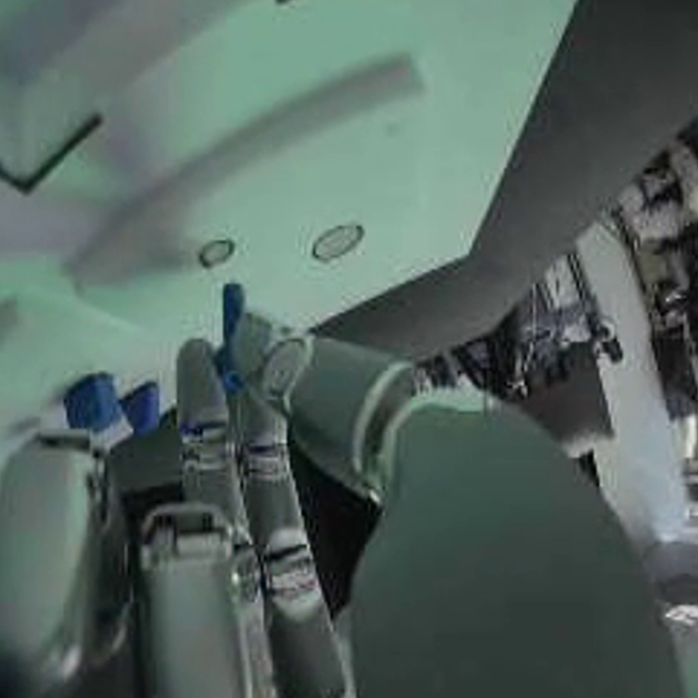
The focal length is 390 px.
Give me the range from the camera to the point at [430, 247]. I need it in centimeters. Roughly 21.8 centimeters from the viewpoint.
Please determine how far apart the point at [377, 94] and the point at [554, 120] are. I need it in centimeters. About 9.1 centimeters, straight-line.
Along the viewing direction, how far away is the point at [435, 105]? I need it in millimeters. Its depth is about 116 millimeters.
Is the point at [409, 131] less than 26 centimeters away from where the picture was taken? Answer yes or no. Yes.
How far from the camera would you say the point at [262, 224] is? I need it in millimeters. The point at [262, 224] sits about 126 millimeters away.
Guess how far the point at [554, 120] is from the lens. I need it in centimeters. That's 14.7 centimeters.
